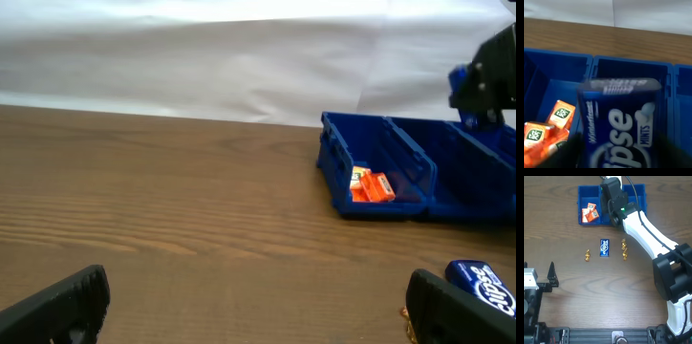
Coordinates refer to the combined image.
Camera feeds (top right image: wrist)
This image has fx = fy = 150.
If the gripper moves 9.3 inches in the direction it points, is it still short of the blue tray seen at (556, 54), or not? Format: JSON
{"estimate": false}

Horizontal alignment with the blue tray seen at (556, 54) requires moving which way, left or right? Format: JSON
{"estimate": "left"}

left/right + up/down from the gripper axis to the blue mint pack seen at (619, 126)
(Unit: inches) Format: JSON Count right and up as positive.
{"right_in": 0.0, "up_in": 0.7}

